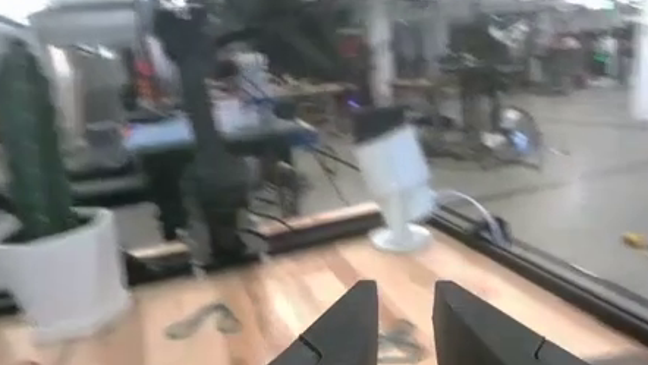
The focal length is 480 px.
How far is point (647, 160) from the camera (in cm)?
414.1
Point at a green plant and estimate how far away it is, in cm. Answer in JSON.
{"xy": [25, 110], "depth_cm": 54.5}
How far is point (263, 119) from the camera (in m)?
1.426
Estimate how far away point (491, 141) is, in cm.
472.5
